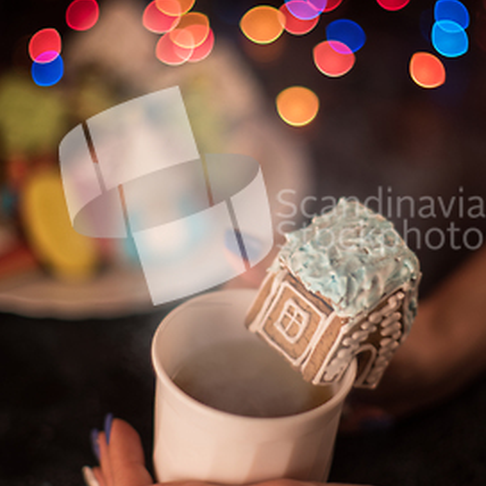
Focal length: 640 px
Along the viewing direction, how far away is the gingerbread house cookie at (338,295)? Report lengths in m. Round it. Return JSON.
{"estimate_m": 0.25}
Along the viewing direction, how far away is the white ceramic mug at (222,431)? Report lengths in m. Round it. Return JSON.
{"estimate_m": 0.25}
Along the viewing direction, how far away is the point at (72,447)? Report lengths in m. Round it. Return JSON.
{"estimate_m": 0.34}
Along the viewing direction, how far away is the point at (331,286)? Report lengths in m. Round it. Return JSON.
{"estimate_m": 0.25}
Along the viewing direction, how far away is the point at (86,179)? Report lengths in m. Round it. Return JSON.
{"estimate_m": 0.36}
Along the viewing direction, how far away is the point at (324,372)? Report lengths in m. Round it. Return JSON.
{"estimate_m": 0.27}
